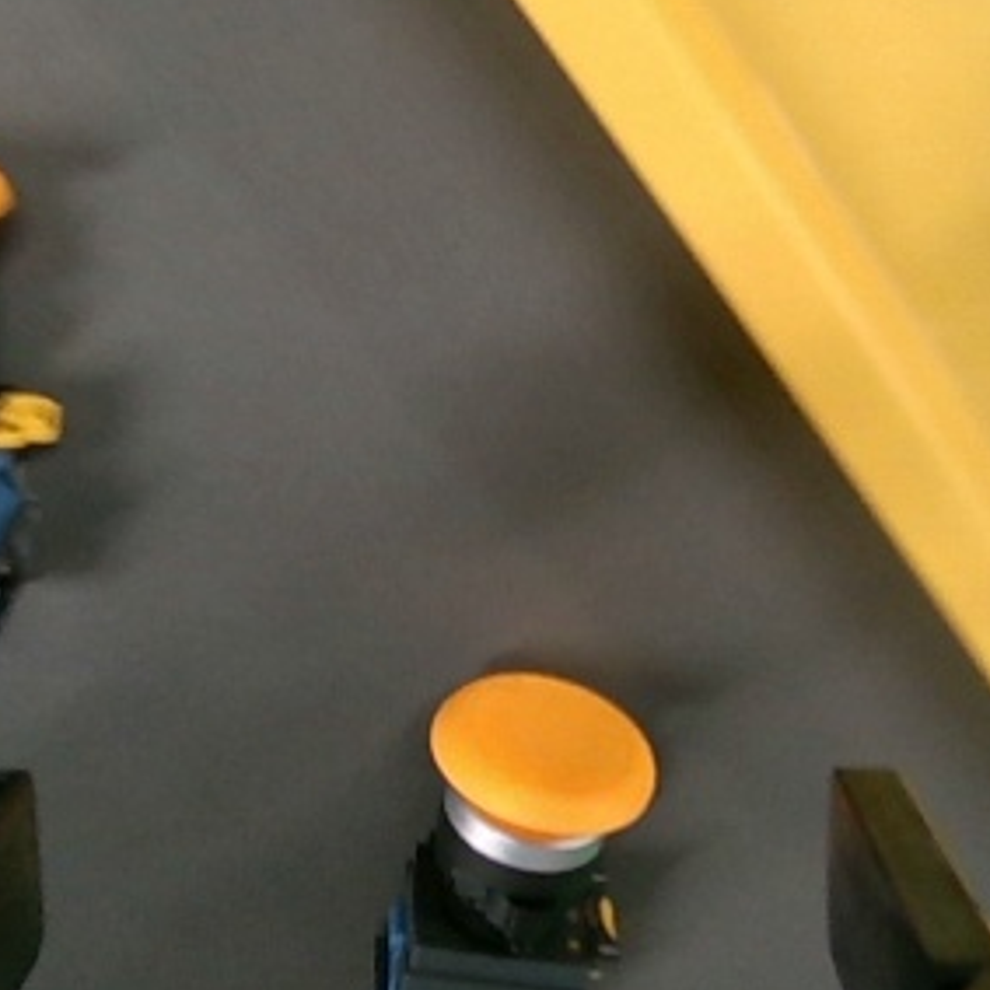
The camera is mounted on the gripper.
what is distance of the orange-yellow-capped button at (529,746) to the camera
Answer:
around 9.0 inches
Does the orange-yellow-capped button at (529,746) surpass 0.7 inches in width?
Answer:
yep
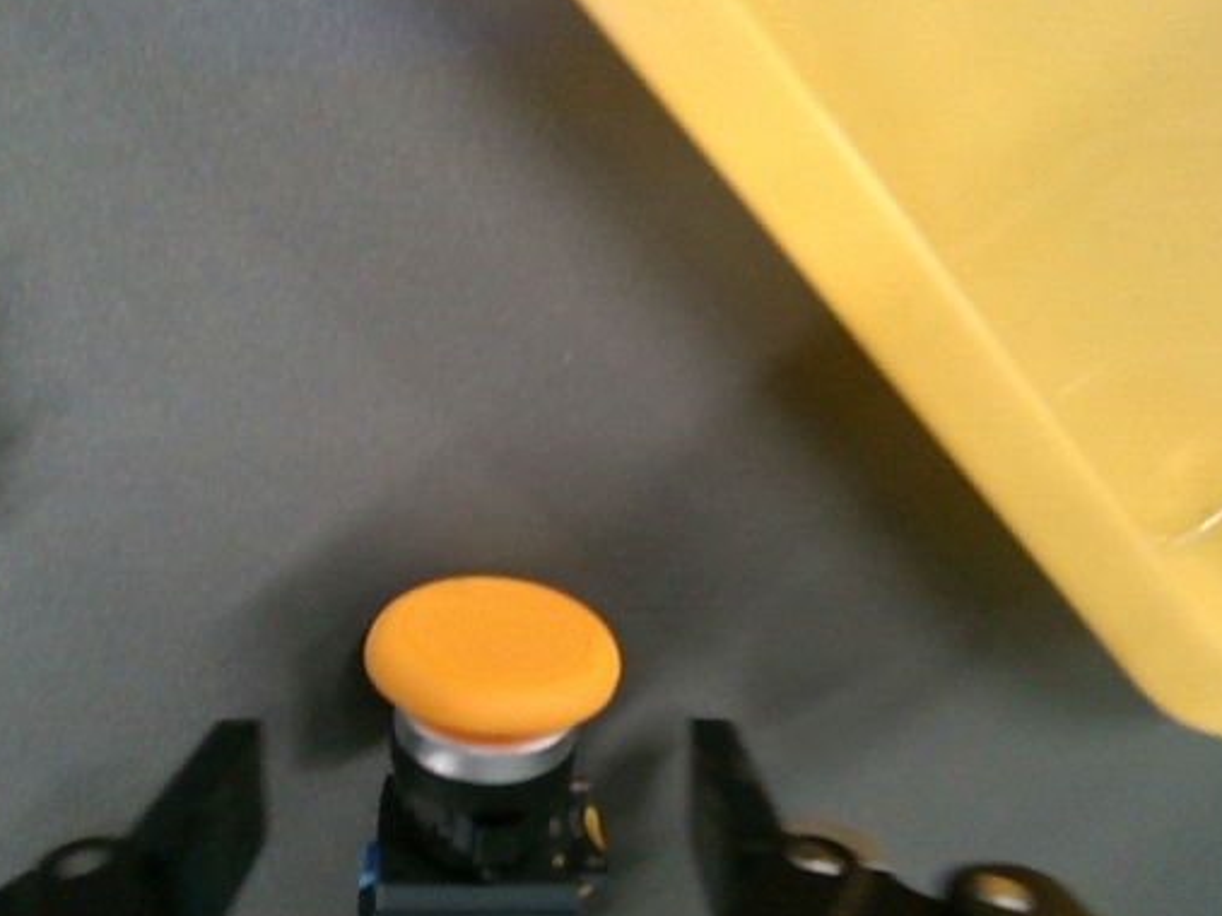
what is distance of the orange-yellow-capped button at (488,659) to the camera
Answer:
around 5.3 inches
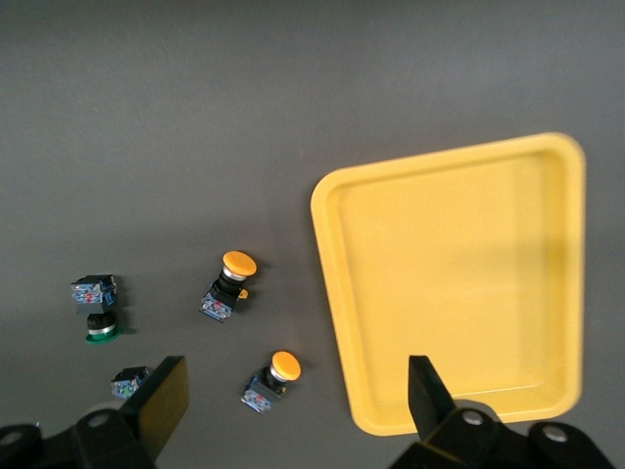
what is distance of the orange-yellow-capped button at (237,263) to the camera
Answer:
around 16.4 inches
